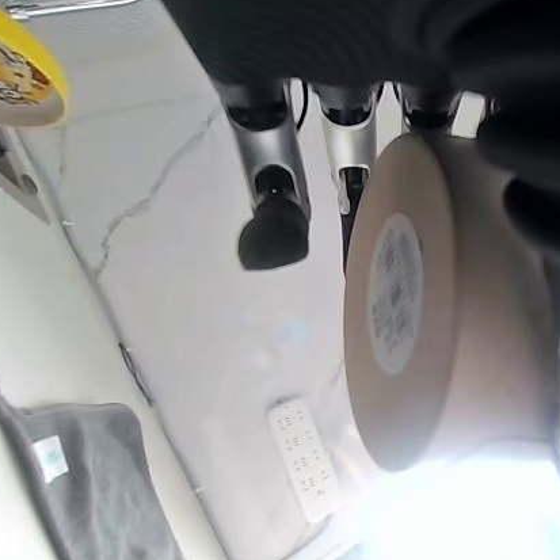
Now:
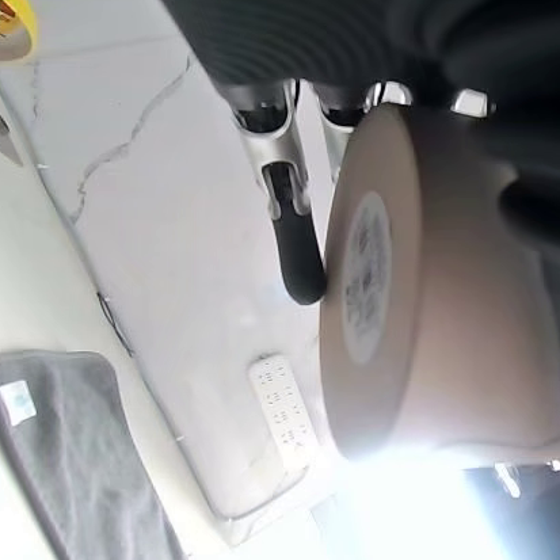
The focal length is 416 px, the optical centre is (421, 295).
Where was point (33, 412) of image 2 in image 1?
[65, 469]
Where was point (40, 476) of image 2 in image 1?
[72, 536]
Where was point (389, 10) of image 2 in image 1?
on the gripper
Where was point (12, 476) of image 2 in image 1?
[46, 536]
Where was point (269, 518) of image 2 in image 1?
out of view
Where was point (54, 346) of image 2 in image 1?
[82, 399]
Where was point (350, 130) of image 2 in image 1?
on the gripper
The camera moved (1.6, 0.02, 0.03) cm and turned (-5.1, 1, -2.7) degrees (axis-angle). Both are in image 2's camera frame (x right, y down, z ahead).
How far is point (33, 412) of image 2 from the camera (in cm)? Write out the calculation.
Same point in image 1: (65, 469)
Lens distortion: small
Without the rotation = (65, 469) rotated by (5.1, -1, 2.7) degrees = (57, 413)
Parallax in x = 57 - 33 = 24 px
Pixels from centre = 57 - 421 = -364 px
Depth = (focal length * move right - pixels from centre * move ahead) / parallax = (416 * 1.6 - (-364) * 0.03) / 24 = (665.6 - (-10.92)) / 24 = 676.52 / 24 = 28.2 cm
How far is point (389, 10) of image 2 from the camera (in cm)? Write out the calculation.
Same point in image 1: it moves with the camera, so can't triangulate
Estimated depth ≈ 6.1 cm
